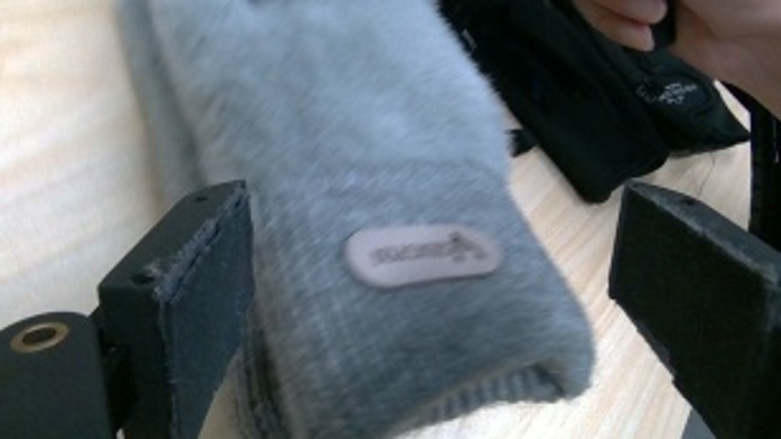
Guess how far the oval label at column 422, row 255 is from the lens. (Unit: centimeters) The oval label at column 422, row 255 sits about 12.9 centimeters away.
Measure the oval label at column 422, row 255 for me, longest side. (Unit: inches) Probably 1.4 inches.
